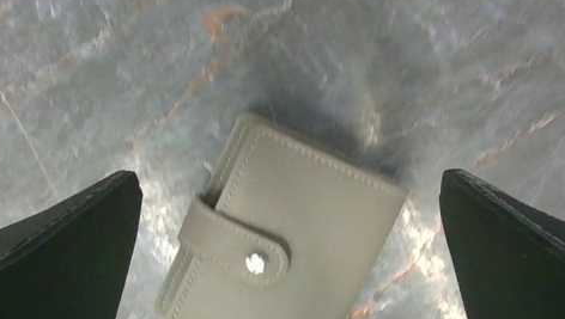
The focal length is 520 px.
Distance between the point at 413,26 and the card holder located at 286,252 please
About 11 centimetres apart.
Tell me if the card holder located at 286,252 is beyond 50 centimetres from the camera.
no
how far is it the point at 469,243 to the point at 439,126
Close to 11 centimetres.
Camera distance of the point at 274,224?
I'd estimate 22 centimetres.
